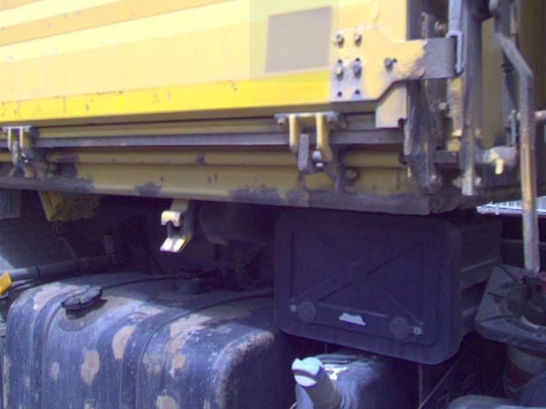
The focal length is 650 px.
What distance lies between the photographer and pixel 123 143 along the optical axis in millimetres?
1545

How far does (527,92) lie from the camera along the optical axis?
1.30m

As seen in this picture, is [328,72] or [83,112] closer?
[328,72]

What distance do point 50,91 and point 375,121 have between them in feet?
3.62

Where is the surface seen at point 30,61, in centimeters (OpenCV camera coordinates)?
(-72, -41, 184)

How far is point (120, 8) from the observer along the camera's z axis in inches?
72.3

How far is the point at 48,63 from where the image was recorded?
1849mm

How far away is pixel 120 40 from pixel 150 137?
0.49m

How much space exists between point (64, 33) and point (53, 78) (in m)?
0.14

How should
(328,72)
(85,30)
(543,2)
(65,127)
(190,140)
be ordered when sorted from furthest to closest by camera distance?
(85,30) > (65,127) > (328,72) > (190,140) > (543,2)

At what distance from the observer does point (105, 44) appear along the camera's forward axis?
1.82 meters

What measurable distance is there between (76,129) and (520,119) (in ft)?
3.31

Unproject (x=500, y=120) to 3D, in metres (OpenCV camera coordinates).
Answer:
(0.36, -0.13, 1.06)

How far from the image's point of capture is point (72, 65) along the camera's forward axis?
1.86m

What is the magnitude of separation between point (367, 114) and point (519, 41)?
321mm

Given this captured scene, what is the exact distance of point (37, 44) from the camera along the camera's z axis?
1.86 meters

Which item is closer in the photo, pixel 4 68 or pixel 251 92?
pixel 251 92

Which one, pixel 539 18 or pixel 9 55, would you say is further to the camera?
pixel 9 55

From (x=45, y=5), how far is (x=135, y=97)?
0.42 meters

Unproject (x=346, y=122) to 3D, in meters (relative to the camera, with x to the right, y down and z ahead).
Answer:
(0.14, -0.16, 1.27)

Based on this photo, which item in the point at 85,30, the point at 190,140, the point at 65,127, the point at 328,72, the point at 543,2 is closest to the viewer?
the point at 543,2

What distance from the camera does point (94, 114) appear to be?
1570mm

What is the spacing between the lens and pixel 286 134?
1307 millimetres
